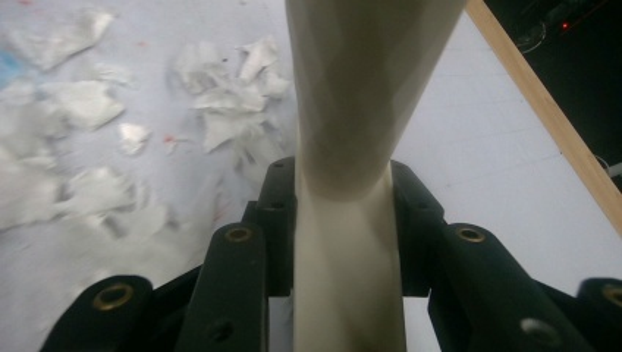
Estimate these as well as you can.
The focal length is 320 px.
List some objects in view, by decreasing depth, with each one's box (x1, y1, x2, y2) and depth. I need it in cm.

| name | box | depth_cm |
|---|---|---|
| crumpled white tissue | [239, 35, 277, 84] | 20.0 |
| crumpled white tissue | [258, 63, 290, 98] | 19.1 |
| crumpled white tissue | [173, 43, 227, 94] | 17.7 |
| crumpled white tissue | [192, 88, 267, 114] | 17.2 |
| crumpled white tissue | [233, 129, 285, 194] | 16.7 |
| crumpled white tissue | [202, 113, 266, 153] | 16.5 |
| crumpled white tissue | [9, 9, 114, 70] | 16.2 |
| crumpled white tissue | [87, 63, 138, 89] | 15.7 |
| crumpled white tissue | [119, 123, 151, 155] | 14.5 |
| crumpled white tissue | [41, 81, 125, 131] | 14.4 |
| crumpled white tissue | [107, 183, 169, 242] | 13.4 |
| crumpled white tissue | [0, 101, 66, 167] | 13.1 |
| crumpled white tissue | [56, 167, 133, 216] | 12.9 |
| crumpled white tissue | [47, 216, 189, 295] | 12.2 |
| crumpled white tissue | [0, 151, 62, 230] | 12.1 |

